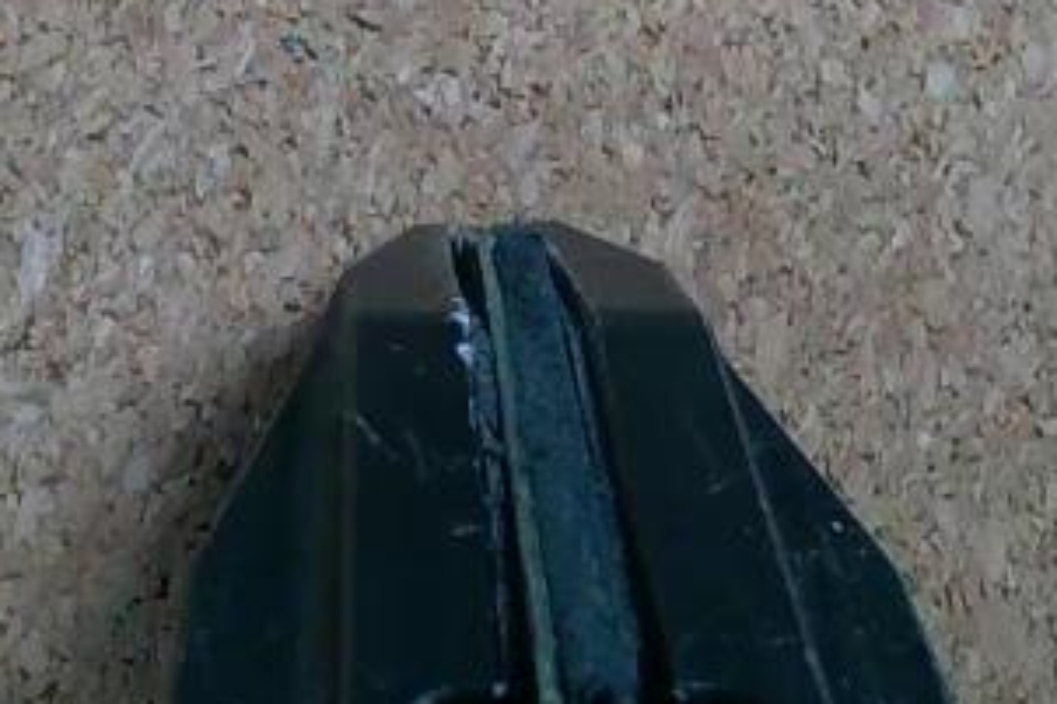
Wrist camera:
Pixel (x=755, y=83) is 0 mm above the table.
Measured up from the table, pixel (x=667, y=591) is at 37 mm.
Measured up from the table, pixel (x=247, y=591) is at 32 mm.
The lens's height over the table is 101 mm.
